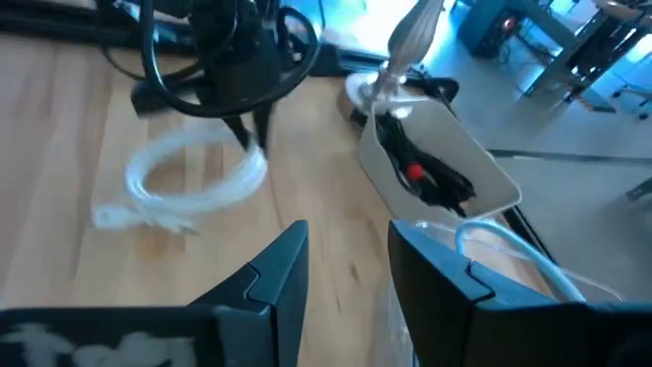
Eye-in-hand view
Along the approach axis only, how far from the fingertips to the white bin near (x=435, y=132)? ~39.1 centimetres
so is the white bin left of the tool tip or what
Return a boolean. False
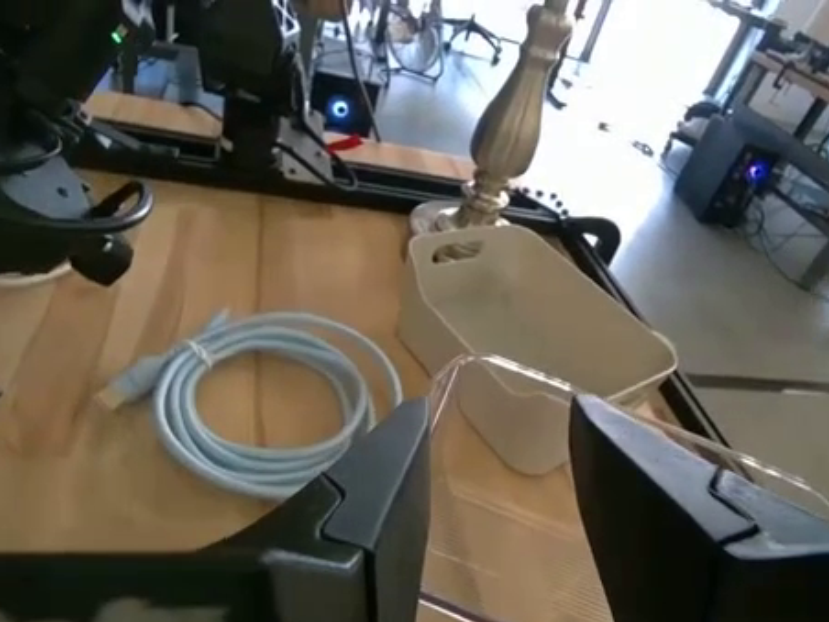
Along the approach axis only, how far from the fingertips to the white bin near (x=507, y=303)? ~41.5 centimetres
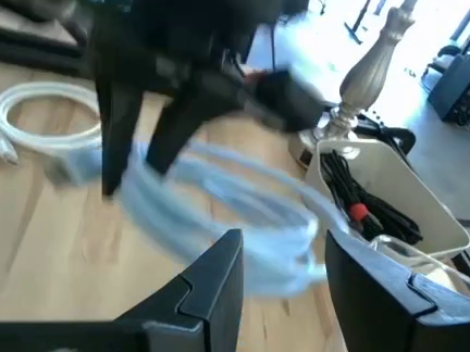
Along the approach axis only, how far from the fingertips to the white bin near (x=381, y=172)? ~39.8 centimetres
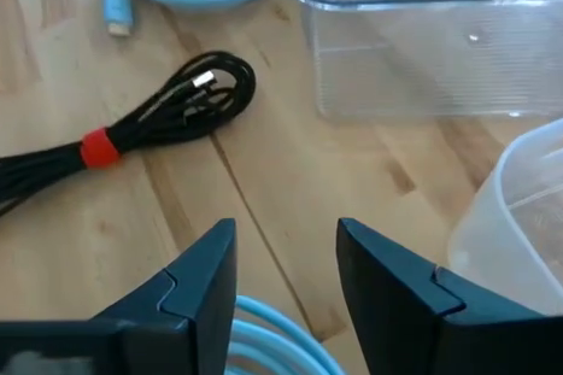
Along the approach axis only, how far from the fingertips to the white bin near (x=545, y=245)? ~7.2 centimetres
